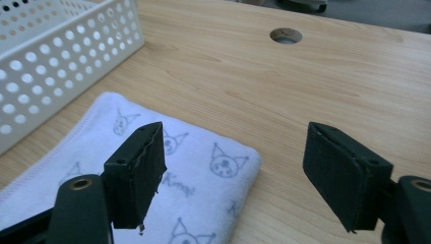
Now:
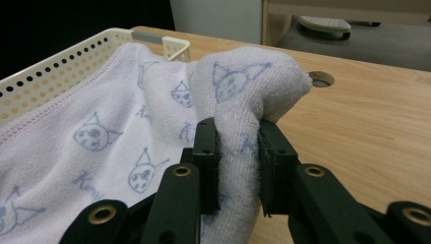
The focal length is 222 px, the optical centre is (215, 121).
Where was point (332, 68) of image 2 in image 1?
[301, 25]
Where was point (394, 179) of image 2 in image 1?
[356, 136]
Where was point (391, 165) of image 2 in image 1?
[354, 121]
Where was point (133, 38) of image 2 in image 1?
out of view
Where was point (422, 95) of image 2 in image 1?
[389, 51]
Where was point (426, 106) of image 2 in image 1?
[392, 62]
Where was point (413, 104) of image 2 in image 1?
[380, 60]
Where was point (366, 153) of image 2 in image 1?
[329, 110]
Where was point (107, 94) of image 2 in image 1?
out of view
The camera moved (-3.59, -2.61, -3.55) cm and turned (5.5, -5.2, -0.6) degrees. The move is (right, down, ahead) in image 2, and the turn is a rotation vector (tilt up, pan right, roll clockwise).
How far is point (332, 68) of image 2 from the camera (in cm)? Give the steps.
In image 1: (301, 25)
Lens distortion: small
Corrected for the turn = (301, 25) rotated by (-5.5, 5.2, 0.6) degrees = (322, 47)
Disparity in y = 47 - 68 = -21 px
Pixels from centre = 47 - 121 = -74 px
Depth = (focal length × move down - pixels from centre × move ahead) / disparity = (222 × (-2.61) - (-74) × (-3.55)) / (-21) = (-579.42 - 262.7) / (-21) = -842.12 / (-21) = 40.1 cm
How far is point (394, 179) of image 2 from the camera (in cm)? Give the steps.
In image 1: (356, 136)
Lens distortion: small
Corrected for the turn = (356, 136) rotated by (-5.5, 5.2, 0.6) degrees = (388, 161)
Disparity in y = 161 - 179 = -18 px
Pixels from centre = 161 - 121 = 40 px
Depth = (focal length × move down - pixels from centre × move ahead) / disparity = (222 × (-2.61) - 40 × (-3.55)) / (-18) = (-579.42 - (-142)) / (-18) = -437.42 / (-18) = 24.3 cm
